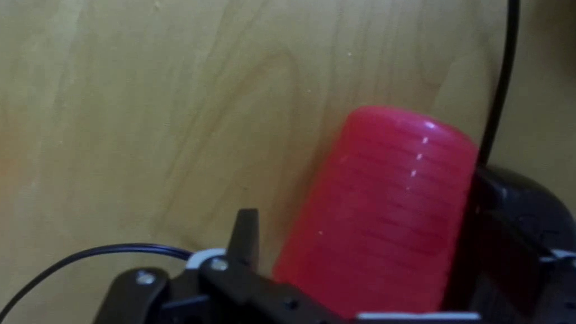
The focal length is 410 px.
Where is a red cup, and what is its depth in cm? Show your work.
Location: (369, 249)
Edges: (314, 183), (455, 248)
Apparent size = √((455 - 314)² + (248 - 183)²) = 155 px
Real size ≈ 6.3 cm
Distance from the camera = focal length · real size / apparent size = 410 · 6.3 / 155 = 16.7 cm
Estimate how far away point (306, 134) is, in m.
0.211
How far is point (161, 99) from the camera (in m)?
0.203
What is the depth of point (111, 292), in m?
0.102
